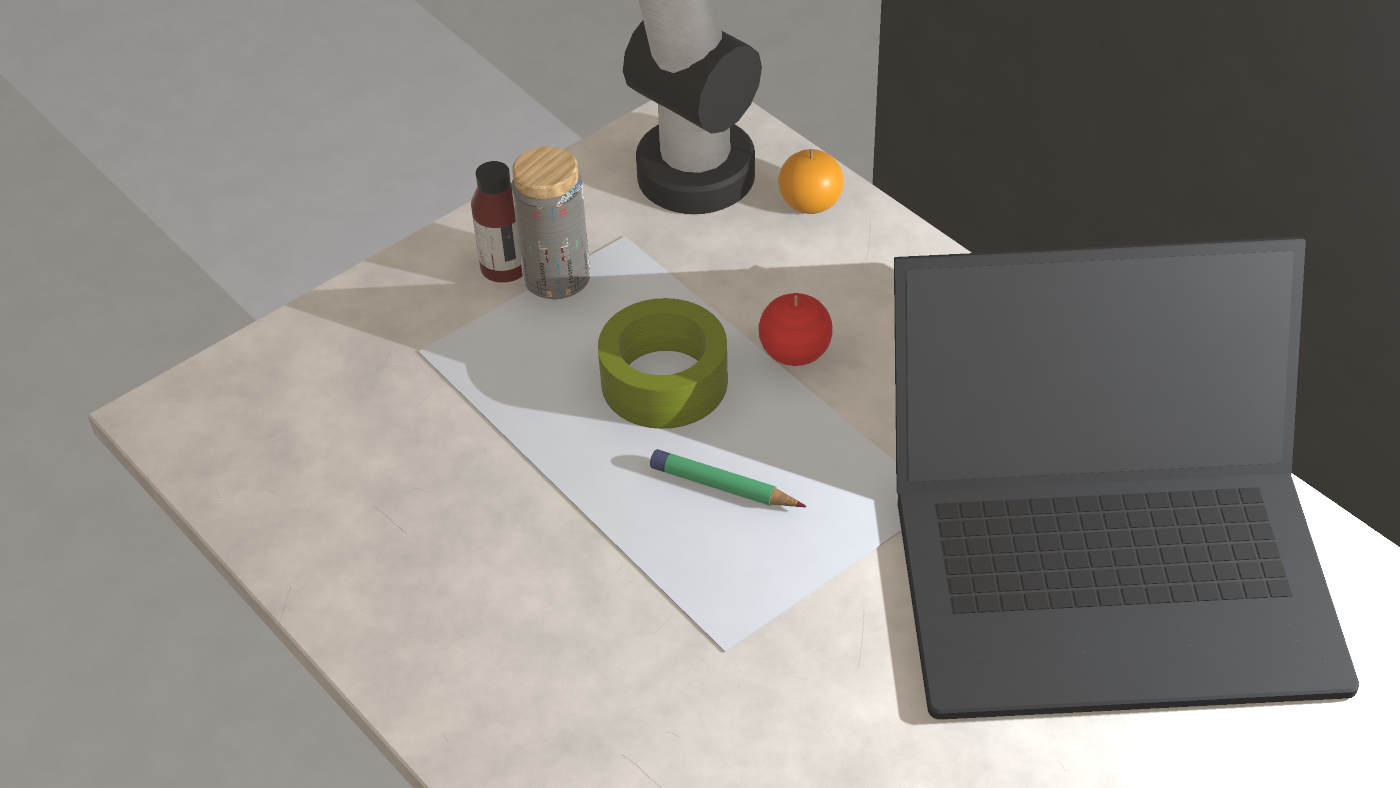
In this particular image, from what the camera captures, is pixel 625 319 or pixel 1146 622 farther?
pixel 625 319

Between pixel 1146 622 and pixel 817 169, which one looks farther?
pixel 817 169

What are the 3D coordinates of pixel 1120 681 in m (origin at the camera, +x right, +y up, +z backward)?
(0.316, -0.216, -1.497)

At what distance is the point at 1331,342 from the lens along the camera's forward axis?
192.5cm

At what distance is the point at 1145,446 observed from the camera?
162.1 cm

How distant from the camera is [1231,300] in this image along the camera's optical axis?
5.189 ft

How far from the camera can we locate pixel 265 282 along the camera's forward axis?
109.47 inches

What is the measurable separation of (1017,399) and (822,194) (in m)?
0.341

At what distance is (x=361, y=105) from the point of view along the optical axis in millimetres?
3045

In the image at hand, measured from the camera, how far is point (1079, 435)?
1617 mm

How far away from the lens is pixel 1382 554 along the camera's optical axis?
62.61 inches

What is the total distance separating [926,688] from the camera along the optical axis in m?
1.500

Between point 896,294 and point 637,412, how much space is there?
10.17 inches

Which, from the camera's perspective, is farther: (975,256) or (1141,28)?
(1141,28)

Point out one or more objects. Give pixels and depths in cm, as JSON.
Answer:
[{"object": "laptop", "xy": [1108, 480], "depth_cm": 163.1}, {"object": "bottle", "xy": [496, 223], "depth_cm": 178.0}]

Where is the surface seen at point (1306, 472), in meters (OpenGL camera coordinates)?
(0.624, -0.081, -2.050)

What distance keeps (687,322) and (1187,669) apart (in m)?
0.518

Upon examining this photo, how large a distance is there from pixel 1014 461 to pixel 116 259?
163.4 centimetres
